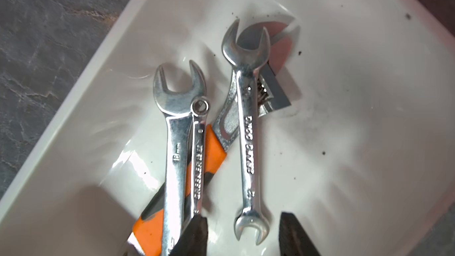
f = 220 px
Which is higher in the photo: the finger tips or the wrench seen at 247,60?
The wrench seen at 247,60.

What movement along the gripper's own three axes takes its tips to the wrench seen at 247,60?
0.4cm right, 4.4cm up, 8.3cm forward.

